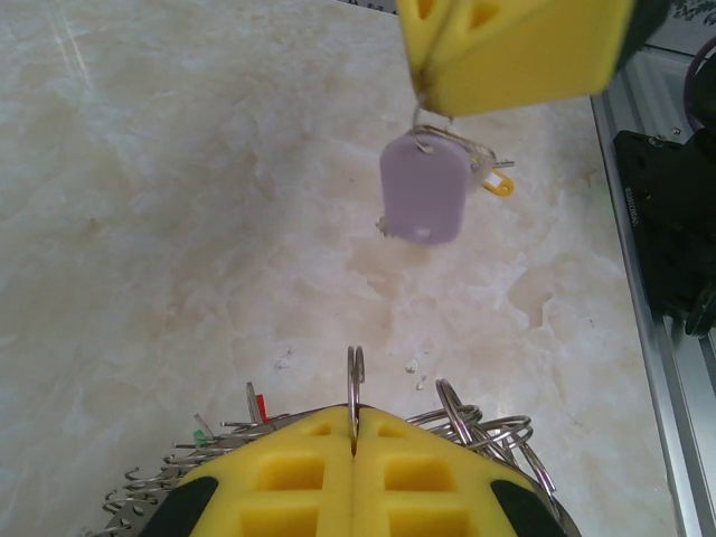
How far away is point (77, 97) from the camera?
0.347m

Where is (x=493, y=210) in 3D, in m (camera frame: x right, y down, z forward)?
(0.109, -0.047, 0.334)

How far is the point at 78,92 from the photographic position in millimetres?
352

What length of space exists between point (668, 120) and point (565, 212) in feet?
0.700

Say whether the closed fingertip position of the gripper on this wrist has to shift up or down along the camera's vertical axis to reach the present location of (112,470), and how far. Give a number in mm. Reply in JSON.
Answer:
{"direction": "down", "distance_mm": 57}

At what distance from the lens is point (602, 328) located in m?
0.284

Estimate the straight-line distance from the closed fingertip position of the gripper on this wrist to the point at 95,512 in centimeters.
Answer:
16.5

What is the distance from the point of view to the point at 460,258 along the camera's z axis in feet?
0.991

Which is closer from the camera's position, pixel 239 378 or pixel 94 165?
pixel 239 378

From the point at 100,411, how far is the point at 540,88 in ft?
0.760

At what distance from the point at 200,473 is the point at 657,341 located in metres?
0.312

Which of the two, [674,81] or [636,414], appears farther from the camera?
[674,81]

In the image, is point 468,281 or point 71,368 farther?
point 468,281

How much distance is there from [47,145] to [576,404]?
390 mm

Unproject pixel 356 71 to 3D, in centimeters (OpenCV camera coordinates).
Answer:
(0.6, -19.4, 42.2)

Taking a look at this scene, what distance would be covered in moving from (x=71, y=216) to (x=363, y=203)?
194 millimetres

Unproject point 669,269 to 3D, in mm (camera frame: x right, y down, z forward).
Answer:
(226, -2, 308)

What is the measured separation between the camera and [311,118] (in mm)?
371

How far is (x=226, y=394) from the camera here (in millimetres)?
229

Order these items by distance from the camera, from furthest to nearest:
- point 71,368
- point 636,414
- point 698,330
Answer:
point 698,330
point 636,414
point 71,368

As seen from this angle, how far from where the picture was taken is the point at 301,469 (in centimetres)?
7.3

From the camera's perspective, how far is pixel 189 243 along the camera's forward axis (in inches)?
11.03

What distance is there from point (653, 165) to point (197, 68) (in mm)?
412

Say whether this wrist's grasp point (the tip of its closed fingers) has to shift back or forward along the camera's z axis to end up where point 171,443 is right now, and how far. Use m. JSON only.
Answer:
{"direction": "forward", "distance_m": 0.118}

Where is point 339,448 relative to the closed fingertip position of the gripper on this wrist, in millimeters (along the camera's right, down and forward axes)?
(-3, -5, -20)

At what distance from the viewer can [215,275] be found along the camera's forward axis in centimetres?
26.9

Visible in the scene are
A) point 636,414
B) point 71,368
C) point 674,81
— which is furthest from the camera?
point 674,81
